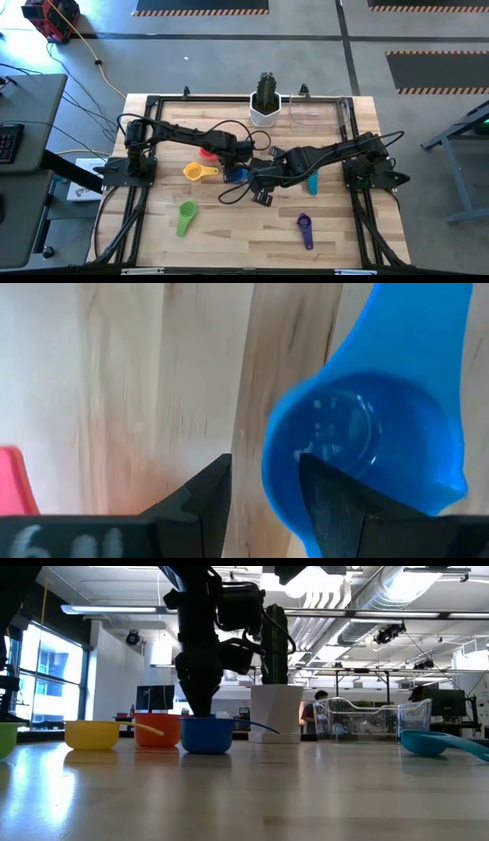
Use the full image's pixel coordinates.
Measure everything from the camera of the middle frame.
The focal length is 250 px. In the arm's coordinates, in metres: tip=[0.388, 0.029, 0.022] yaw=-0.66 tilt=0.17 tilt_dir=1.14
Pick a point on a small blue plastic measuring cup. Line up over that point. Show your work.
Small blue plastic measuring cup: pixel (359, 444)
Going straight down, the gripper lands at: (266, 445)
Offset right in the picture ≈ 0.048 m
Offset up in the picture ≈ 0.004 m
Picture right, in the arm's axes = (cos(yaw), sin(yaw)) = (cos(-0.66), sin(-0.66)) = (0.790, -0.613)
Picture up, in the arm's axes = (-sin(yaw), cos(yaw)) = (0.613, 0.790)
Move = offset right · picture right + offset up · picture up = 0.048 · (0.790, -0.613) + 0.004 · (0.613, 0.790) = (0.040, -0.026) m
Goal = tip + move = (0.388, 0.029) + (0.040, -0.026) = (0.428, 0.003) m
Distance to move = √(0.040² + (-0.026)²) = 0.048 m
Lined up before moving (within 0.02 m)? 0.048 ≥ 0.02, so no
